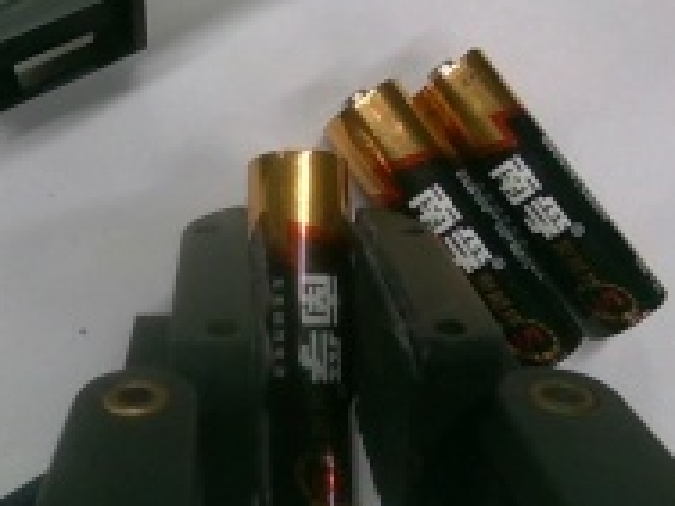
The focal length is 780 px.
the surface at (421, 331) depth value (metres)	0.074
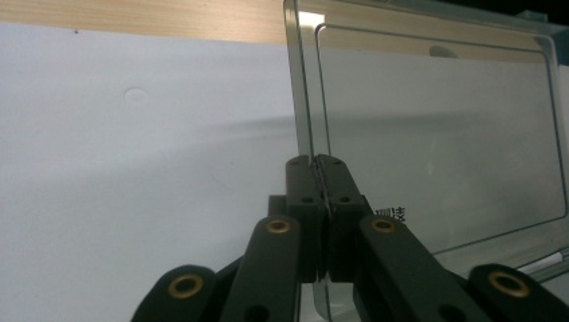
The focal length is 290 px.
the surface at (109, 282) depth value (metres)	0.116
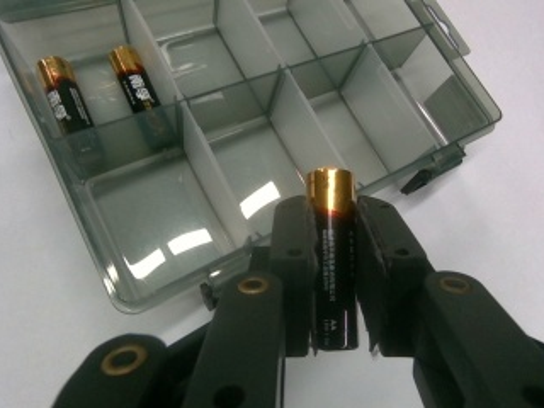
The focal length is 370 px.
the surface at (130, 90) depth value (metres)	0.173
